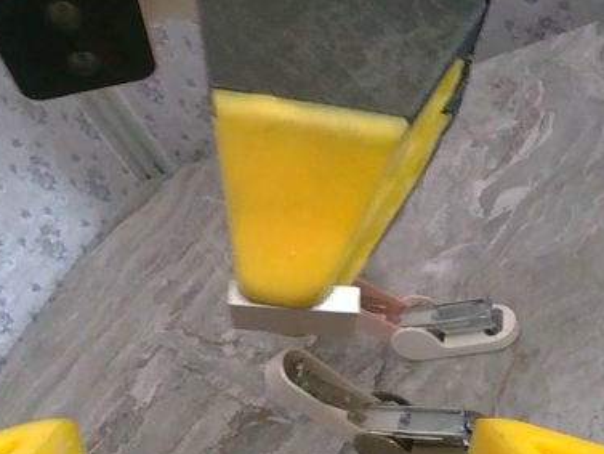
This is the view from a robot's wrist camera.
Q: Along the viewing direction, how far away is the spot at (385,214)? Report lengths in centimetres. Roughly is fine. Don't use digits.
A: thirteen centimetres
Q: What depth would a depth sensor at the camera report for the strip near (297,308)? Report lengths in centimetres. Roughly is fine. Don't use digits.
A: twelve centimetres
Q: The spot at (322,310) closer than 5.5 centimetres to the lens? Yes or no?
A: no
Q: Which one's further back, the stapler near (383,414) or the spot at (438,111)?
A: the stapler near (383,414)
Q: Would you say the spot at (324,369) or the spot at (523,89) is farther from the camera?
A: the spot at (523,89)
